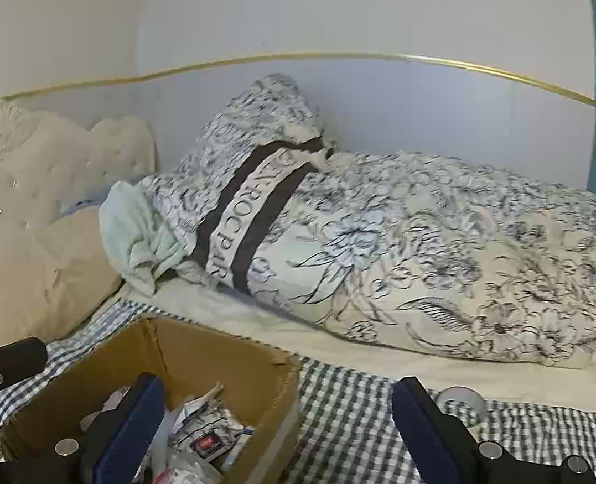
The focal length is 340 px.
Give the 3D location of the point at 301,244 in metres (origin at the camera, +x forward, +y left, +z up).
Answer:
(0.587, -0.007, -0.004)

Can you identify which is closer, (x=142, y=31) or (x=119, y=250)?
(x=119, y=250)

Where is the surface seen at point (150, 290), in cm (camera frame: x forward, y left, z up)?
(72.5, 33.6, -10.5)

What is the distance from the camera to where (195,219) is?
65.1cm

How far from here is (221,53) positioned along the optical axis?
1.347 m

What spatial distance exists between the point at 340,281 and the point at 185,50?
1448mm

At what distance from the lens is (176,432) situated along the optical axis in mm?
317

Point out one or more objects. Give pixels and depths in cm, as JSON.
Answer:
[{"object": "box", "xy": [192, 352], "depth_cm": 40.1}]

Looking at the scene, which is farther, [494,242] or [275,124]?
[275,124]

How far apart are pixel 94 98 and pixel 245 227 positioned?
1.348 m

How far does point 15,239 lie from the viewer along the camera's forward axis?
3.226ft

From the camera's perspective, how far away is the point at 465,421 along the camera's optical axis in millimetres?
405

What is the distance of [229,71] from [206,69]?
0.131 metres

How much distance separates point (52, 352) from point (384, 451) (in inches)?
22.79

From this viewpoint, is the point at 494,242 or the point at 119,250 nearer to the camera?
the point at 494,242

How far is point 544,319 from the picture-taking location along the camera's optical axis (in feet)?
1.561

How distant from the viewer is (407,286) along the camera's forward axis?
53.9 centimetres

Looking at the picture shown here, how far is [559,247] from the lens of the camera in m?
0.570
